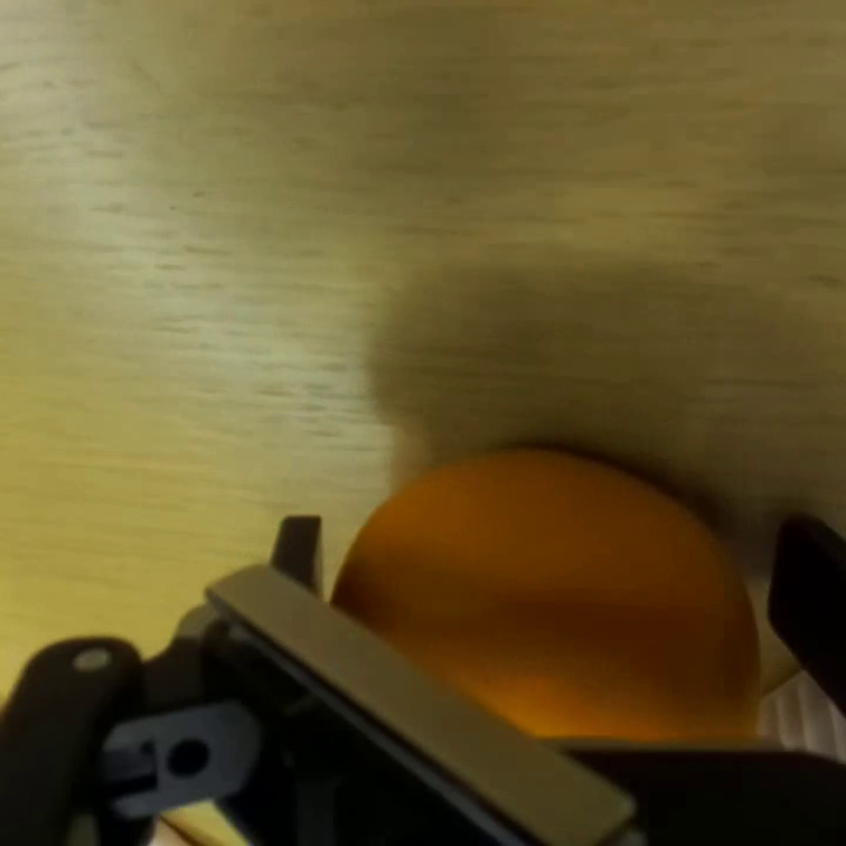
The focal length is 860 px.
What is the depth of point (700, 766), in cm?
9.2
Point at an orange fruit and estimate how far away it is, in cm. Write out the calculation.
Location: (534, 573)
Endpoints: (398, 493), (756, 710)
Size in pixels = sqrt((756 - 398)**2 + (710 - 493)**2) = 419 px
True size ~ 6.6 cm
Distance from the camera = focal length * true size / size in pixels = 860 * 6.6 / 419 = 13.5 cm
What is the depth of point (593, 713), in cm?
12.4
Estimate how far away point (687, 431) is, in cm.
15.5
